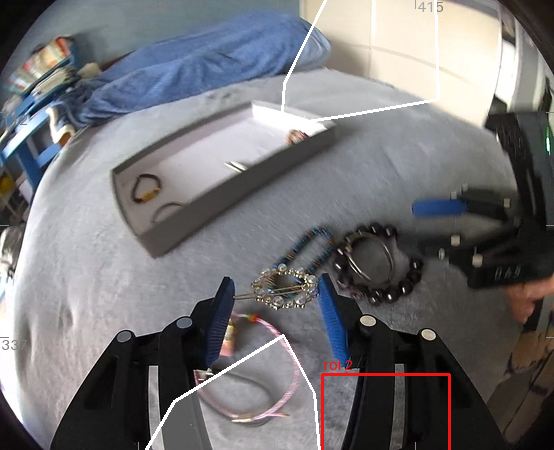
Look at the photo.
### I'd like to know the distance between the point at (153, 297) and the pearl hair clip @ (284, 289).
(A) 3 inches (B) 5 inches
B

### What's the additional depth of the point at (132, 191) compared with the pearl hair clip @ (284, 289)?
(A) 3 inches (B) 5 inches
B

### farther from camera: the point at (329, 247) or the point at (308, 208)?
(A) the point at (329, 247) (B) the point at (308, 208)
B

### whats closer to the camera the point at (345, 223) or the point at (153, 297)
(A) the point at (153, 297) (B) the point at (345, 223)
A

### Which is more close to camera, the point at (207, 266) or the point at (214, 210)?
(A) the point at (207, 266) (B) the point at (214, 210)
A

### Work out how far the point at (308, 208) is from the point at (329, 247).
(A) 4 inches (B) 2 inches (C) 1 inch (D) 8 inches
B

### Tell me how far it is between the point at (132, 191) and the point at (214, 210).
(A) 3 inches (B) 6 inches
B

